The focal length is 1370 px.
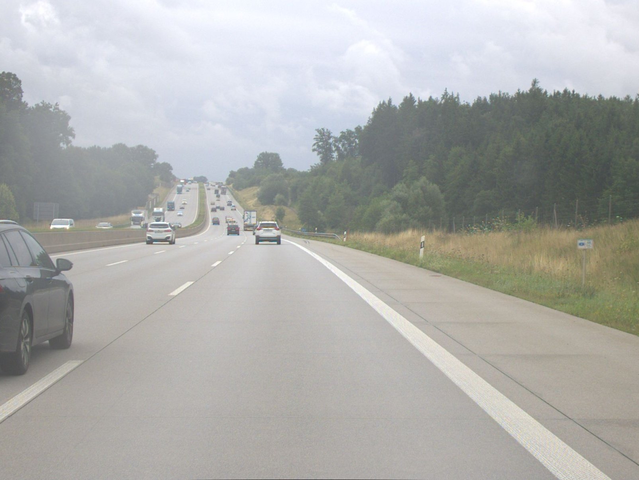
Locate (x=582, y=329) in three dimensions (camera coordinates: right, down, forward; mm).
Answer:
(3670, 1238, 19209)

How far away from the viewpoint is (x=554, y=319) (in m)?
21.3

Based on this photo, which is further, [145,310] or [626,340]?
[145,310]

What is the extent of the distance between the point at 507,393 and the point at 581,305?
11705 mm

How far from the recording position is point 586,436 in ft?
32.2

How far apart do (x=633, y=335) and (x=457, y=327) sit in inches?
99.0

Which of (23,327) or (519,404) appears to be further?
(23,327)

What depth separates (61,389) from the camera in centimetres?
1202

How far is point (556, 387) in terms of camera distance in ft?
41.2

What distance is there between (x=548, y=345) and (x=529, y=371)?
3041 millimetres

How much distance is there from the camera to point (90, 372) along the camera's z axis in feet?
44.1

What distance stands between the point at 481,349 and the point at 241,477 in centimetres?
848

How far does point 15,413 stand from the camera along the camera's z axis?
416 inches

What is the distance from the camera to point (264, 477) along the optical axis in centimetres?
810

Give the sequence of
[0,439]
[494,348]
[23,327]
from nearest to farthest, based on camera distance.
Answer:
[0,439], [23,327], [494,348]

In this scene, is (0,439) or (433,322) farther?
(433,322)

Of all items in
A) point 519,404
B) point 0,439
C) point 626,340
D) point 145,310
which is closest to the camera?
point 0,439

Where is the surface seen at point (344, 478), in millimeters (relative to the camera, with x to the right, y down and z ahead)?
(147, 1402, 8136)

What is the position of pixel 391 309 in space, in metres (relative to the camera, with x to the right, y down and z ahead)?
(1.23, 1.17, 23.34)

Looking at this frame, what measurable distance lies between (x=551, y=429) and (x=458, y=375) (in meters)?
3.52

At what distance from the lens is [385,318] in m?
21.2

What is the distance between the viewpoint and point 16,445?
9.05m

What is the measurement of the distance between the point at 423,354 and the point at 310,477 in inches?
294
